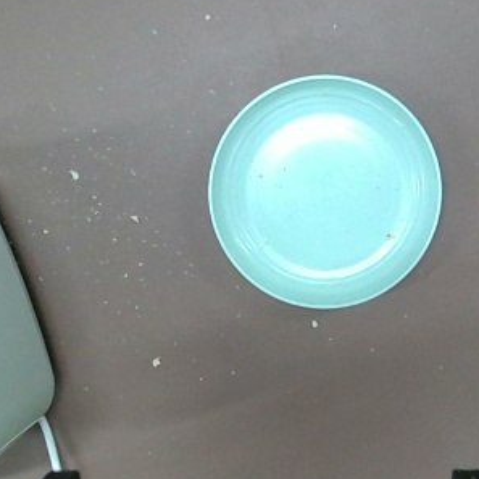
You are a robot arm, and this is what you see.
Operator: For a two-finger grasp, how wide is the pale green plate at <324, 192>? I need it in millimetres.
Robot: 201 millimetres
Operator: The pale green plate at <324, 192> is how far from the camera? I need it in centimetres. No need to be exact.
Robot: 55 centimetres
